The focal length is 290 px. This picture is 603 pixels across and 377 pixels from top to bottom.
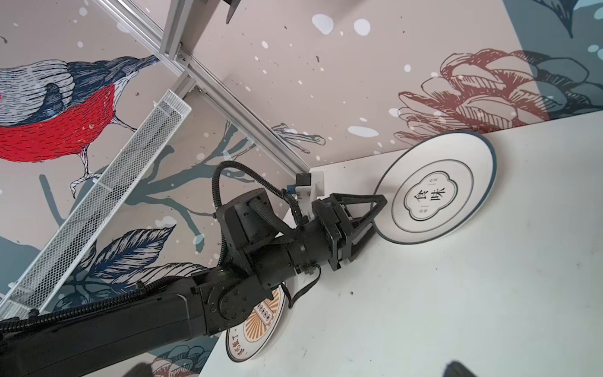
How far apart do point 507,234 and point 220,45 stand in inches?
22.50

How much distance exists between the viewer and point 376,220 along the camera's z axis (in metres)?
0.457

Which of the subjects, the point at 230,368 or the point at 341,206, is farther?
the point at 230,368

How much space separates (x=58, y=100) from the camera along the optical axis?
1.860 ft

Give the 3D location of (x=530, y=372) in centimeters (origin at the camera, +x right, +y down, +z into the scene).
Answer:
(18.7, 14.0, 22.8)

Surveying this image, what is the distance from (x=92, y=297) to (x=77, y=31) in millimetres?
497

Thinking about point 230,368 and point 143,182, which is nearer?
point 230,368

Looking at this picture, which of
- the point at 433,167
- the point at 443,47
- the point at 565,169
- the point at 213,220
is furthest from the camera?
the point at 213,220

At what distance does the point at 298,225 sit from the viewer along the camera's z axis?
1.363 ft

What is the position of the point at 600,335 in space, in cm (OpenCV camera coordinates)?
(22.5, 10.4, 21.3)

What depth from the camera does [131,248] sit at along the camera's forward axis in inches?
24.23

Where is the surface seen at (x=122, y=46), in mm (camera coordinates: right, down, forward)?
(-378, -277, 629)

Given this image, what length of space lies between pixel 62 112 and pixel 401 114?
2.086 ft

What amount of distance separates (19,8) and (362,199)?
695mm

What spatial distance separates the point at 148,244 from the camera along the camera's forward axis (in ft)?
2.076

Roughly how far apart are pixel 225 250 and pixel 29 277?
39.5cm

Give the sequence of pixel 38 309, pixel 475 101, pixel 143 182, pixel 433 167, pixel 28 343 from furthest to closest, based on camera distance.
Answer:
pixel 143 182
pixel 38 309
pixel 433 167
pixel 475 101
pixel 28 343

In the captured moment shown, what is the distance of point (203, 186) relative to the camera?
0.701 meters

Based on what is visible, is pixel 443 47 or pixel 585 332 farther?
pixel 443 47

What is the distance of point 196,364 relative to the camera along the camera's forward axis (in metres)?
0.663

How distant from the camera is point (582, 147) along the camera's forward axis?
1.002ft

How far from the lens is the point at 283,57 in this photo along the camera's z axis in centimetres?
53.5

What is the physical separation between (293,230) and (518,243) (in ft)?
0.832
